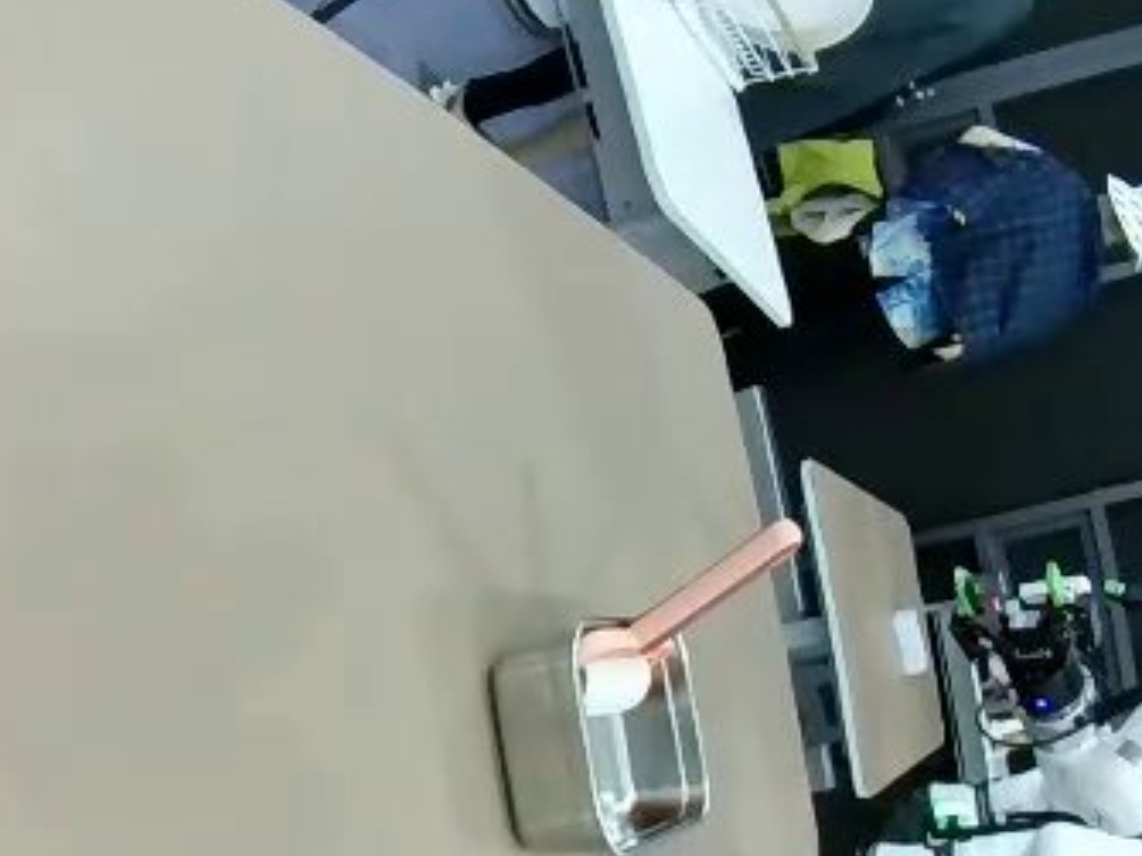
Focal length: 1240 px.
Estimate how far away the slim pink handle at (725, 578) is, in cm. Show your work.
Actual span: about 10.8 cm
Opposite edges: (638, 639), (798, 528)
Apparent span = sqrt((798 - 638)^2 + (639 - 528)^2) = 195 px
Distance from the camera = focal length * actual span / apparent span = 1240 * 10.8 / 195 = 68.7 cm
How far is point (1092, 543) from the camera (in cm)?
391.9
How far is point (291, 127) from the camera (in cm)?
60.3
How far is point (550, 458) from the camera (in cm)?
79.3
